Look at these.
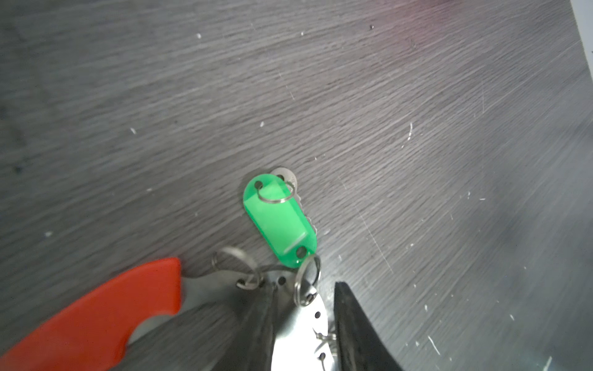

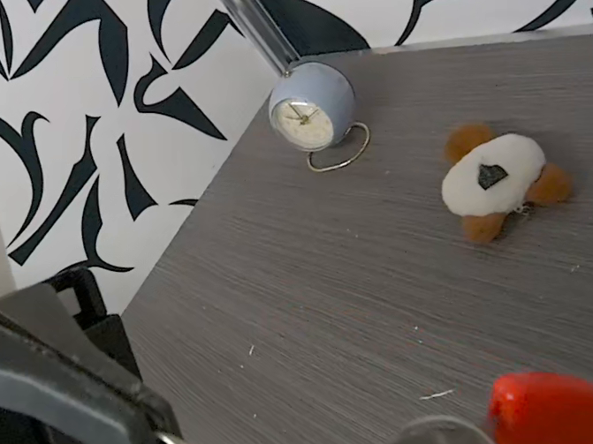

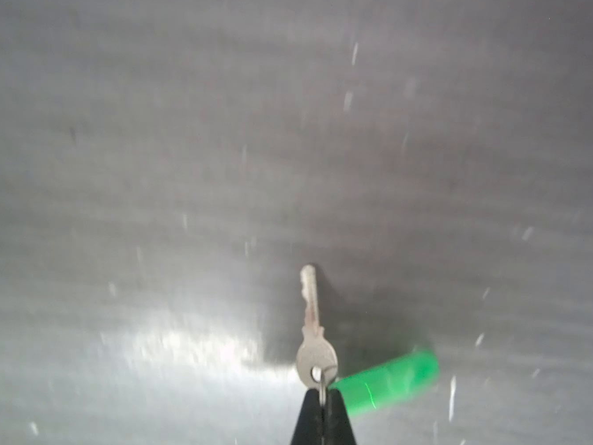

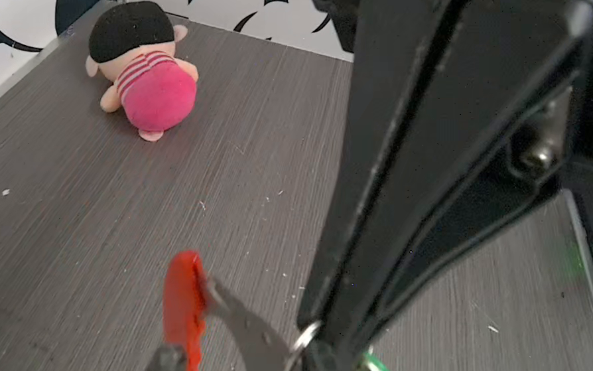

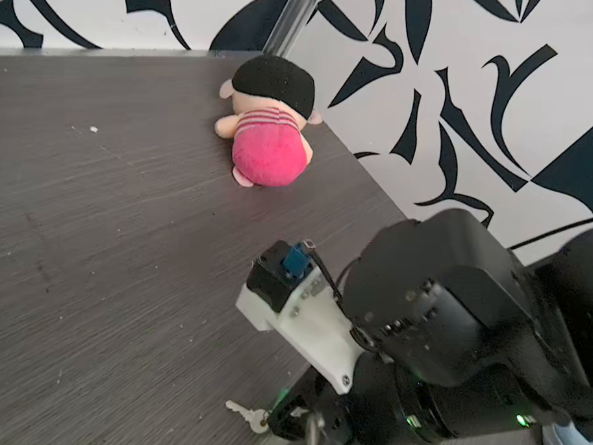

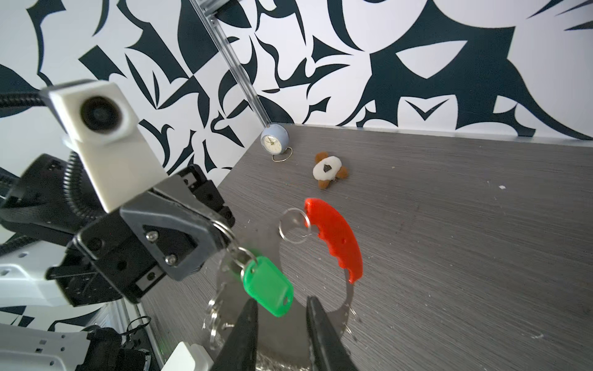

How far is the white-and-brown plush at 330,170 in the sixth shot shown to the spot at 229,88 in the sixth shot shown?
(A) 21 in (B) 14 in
(A) 21 in
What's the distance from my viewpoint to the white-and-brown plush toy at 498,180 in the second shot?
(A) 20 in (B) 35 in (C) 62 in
(A) 20 in
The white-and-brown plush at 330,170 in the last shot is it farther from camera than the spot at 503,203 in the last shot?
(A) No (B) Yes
(B) Yes
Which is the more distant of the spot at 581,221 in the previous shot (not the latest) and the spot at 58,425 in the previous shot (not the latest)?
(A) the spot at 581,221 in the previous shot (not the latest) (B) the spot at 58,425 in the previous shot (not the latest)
(A) the spot at 581,221 in the previous shot (not the latest)
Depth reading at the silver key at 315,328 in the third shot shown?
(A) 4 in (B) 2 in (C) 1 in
(A) 4 in
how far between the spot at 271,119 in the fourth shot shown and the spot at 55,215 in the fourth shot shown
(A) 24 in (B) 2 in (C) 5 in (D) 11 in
(D) 11 in
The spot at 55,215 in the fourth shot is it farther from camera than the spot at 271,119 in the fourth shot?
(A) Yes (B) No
(B) No
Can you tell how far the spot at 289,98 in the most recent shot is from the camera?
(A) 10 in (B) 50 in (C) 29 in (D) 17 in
(C) 29 in
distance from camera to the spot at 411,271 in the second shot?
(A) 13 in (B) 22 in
(B) 22 in
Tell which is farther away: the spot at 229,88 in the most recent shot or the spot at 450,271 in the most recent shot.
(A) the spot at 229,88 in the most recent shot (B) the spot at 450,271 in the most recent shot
(A) the spot at 229,88 in the most recent shot
